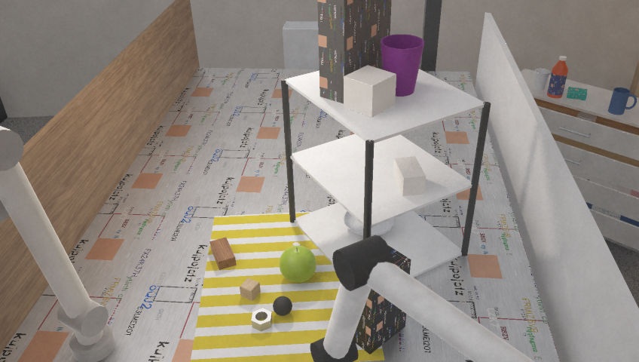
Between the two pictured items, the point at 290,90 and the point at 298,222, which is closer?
the point at 298,222

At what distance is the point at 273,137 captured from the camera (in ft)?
5.945

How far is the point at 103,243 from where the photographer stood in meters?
1.390

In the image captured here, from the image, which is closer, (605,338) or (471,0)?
(605,338)

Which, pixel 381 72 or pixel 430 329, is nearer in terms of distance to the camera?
pixel 430 329

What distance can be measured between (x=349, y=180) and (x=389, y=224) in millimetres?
215

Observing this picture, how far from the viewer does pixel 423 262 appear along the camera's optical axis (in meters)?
1.298

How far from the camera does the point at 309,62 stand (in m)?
2.666

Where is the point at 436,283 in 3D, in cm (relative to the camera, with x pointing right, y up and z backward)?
(25.5, -22.2, -125.1)

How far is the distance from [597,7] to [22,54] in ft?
12.645

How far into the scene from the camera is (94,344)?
1.086 meters

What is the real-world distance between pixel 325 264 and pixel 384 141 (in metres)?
0.327

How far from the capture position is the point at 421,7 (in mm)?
3789

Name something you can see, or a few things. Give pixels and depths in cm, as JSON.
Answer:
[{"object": "block", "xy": [222, 253], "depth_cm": 131.0}]

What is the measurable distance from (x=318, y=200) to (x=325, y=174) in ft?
0.873

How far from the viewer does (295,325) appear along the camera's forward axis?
1158 millimetres

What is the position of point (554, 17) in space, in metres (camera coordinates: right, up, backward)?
(1.589, 1.101, -3.874)

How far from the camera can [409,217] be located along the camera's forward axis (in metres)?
1.437
